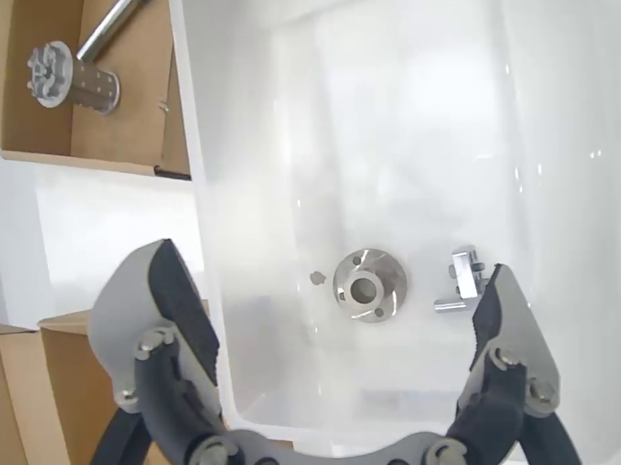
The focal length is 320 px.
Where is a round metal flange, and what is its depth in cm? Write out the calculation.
Pixel: (368, 282)
Edges: (332, 285), (407, 285)
Size in pixels = 407 − 332 = 75 px
True size ≈ 5.4 cm
Distance from the camera = focal length × true size ÷ size in pixels = 320 × 5.4 ÷ 75 = 23.0 cm
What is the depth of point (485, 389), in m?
0.077
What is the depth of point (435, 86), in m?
0.215
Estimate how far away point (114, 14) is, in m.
0.295
